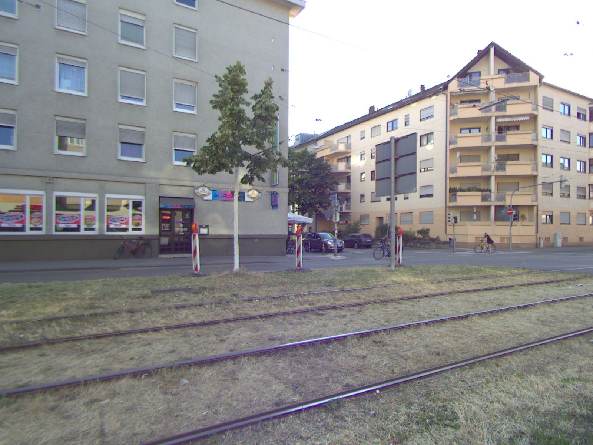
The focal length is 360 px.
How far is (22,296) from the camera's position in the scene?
697 cm

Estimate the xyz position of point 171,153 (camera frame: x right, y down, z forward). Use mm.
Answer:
(-6504, -3444, 19511)

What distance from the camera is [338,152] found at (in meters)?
54.1

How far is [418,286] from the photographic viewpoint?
27.9ft

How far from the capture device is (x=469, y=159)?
34.5m

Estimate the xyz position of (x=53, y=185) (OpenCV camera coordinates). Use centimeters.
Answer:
(-1085, -157, 1707)

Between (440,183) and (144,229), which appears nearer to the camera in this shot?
(144,229)

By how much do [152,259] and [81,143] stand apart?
20.7 ft

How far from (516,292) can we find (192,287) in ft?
23.7

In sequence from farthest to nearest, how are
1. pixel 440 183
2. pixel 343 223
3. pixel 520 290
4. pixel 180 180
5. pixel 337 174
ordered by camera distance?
pixel 337 174
pixel 343 223
pixel 440 183
pixel 180 180
pixel 520 290

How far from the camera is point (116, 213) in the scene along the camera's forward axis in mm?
18342

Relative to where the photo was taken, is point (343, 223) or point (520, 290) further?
point (343, 223)

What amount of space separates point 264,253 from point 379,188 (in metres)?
10.6

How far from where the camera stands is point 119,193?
18337 millimetres

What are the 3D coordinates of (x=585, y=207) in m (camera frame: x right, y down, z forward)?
(32.56, -1.63, 39.16)

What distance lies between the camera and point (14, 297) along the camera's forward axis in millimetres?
6951

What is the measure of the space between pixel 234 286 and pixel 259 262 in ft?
26.4

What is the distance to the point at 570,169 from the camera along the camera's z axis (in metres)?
37.8

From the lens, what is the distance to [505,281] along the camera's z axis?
9.47 m

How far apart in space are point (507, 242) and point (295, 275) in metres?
30.7

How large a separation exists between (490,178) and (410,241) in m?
9.58

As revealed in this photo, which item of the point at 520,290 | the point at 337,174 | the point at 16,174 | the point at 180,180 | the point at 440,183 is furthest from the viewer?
the point at 337,174

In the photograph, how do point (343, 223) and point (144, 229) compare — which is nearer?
point (144, 229)
